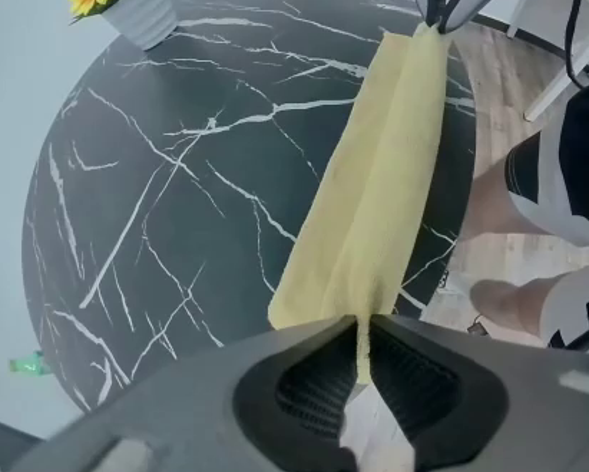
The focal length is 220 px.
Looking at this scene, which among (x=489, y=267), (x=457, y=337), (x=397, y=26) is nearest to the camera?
(x=457, y=337)

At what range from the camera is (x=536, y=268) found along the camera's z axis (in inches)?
21.76

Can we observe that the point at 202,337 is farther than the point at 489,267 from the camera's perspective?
No

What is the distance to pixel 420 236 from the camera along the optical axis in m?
0.118

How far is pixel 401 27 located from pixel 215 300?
0.302 metres

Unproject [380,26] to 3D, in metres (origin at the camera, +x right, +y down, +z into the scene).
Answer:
(0.074, -0.218, 0.152)

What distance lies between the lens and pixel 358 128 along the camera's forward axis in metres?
0.140

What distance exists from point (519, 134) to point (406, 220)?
1245 millimetres

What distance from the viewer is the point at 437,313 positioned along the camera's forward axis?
67.9cm

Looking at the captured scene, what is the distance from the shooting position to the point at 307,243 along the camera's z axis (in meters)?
0.139

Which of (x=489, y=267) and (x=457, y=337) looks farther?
(x=489, y=267)

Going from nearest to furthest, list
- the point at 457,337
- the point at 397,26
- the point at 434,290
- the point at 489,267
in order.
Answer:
the point at 457,337, the point at 434,290, the point at 397,26, the point at 489,267

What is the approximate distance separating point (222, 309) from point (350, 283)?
88mm

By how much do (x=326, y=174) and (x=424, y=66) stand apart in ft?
0.401

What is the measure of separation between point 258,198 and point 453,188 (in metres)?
0.135

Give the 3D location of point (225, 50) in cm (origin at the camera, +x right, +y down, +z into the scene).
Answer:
(-9.1, -20.2, 20.0)

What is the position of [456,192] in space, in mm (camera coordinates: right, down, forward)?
(105, -27, 114)

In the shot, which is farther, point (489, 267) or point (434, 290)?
point (489, 267)

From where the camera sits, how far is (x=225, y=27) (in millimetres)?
214

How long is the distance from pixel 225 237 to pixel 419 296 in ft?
0.435

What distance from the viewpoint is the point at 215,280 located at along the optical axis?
0.503 ft

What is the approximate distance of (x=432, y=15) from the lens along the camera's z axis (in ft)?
0.328

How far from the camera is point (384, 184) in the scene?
0.119 m
